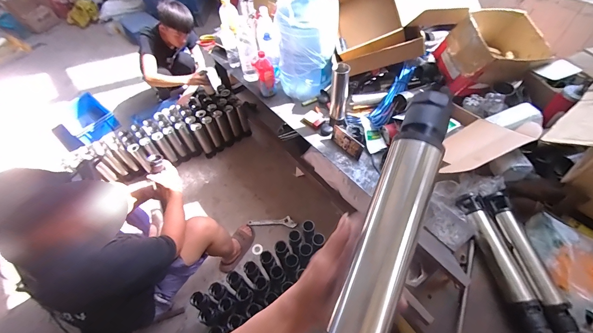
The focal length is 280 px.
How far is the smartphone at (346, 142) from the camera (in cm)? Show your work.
Edge pixels: (332, 130), (361, 154)
Physical size across the line of sight ~ 15.5 cm
Apparent size = sqrt((361 - 332)**2 + (154 - 130)**2) = 38 px
Depth = focal length * physical size / apparent size = 280 * 15.5 / 38 = 114.2 cm
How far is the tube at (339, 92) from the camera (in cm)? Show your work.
Edge pixels: (342, 62), (336, 122)
Physical size across the line of sight ~ 24.6 cm
Apparent size = sqrt((342 - 336)**2 + (122 - 62)**2) = 60 px
Depth = focal length * physical size / apparent size = 280 * 24.6 / 60 = 114.8 cm
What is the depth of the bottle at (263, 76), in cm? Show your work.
Edge pixels: (258, 51), (272, 96)
Physical size across the line of sight ~ 22.7 cm
Apparent size = sqrt((272 - 258)**2 + (96 - 51)**2) = 47 px
Depth = focal length * physical size / apparent size = 280 * 22.7 / 47 = 135.2 cm
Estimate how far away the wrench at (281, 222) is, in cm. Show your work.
Edge pixels: (248, 221), (297, 224)
Physical size across the line of sight ~ 29.2 cm
Apparent size = sqrt((297 - 248)**2 + (224 - 221)**2) = 49 px
Depth = focal length * physical size / apparent size = 280 * 29.2 / 49 = 166.9 cm
